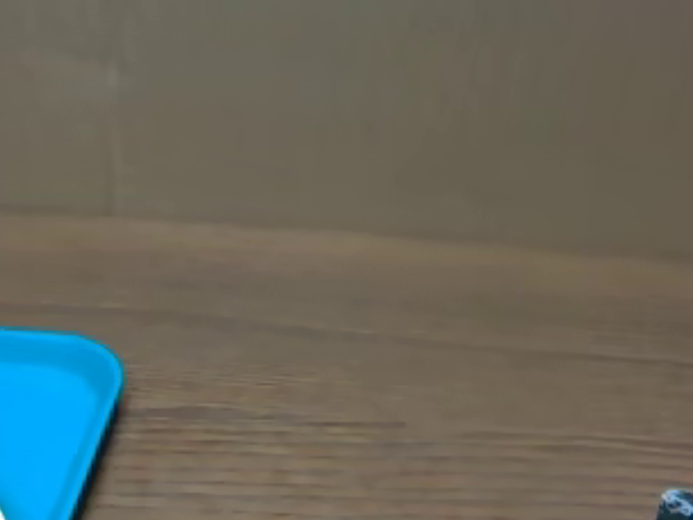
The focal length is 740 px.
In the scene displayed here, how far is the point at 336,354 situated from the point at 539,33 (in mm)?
303

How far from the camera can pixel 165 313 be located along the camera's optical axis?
1.613 feet

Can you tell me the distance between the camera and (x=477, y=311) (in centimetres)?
53.7

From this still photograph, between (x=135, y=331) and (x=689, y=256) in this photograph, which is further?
(x=689, y=256)

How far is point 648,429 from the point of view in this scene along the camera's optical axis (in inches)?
16.98

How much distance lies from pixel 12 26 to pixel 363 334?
37.2 centimetres

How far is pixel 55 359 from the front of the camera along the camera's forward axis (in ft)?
1.377

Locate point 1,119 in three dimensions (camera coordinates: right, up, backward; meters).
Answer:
(-0.291, 0.118, -0.600)

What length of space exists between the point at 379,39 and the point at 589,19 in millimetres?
160

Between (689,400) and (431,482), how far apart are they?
0.189 meters

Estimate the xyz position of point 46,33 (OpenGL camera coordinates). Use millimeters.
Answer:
(-240, 182, -573)

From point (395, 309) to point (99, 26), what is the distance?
32.1cm

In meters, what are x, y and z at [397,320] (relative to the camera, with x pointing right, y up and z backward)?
(0.034, -0.041, -0.512)

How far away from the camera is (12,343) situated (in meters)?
0.421

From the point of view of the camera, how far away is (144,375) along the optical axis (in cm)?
42.8

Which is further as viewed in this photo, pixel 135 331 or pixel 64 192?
pixel 64 192

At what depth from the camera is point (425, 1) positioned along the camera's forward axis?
570 mm

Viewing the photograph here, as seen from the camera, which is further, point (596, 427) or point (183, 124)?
point (183, 124)

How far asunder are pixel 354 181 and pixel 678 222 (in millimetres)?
278

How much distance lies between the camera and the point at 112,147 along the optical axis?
61.2cm

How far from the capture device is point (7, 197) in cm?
62.8
